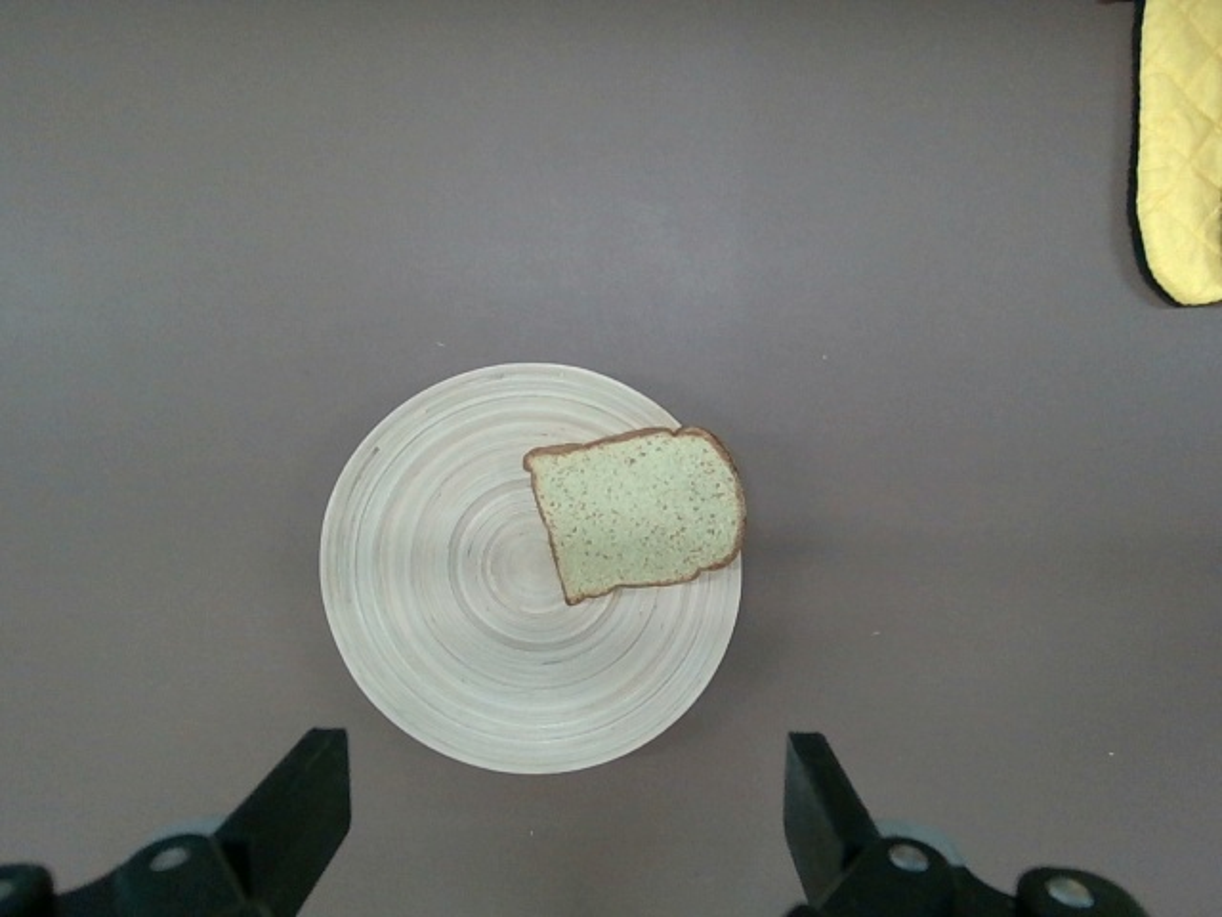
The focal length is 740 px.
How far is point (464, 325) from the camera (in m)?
0.545
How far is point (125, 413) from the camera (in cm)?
55.3
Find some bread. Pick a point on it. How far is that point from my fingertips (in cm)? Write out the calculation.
Where the fingertips would meet: at (570, 746), depth ≈ 16.4 cm
Bread: at (642, 507), depth ≈ 51.2 cm
Ahead = object depth − fingertip depth = 51.2 − 16.4 = 34.8 cm
Right of the fingertips ≈ 2.8 cm
Down from the fingertips ≈ -3.4 cm
Total distance = √(ahead² + right² + down²) = √(34.8² + 2.8² + (-3.4)²) = 35.1 cm
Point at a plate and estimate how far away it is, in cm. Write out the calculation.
Pixel: (461, 639)
Edges: (439, 385), (610, 759)
Span in pixels = √((610 − 439)² + (759 − 385)²) = 411 px
Physical span ≈ 29.7 cm
Distance = focal length × physical span / span in pixels = 740 × 29.7 / 411 = 53.5 cm
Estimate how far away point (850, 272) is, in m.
0.533
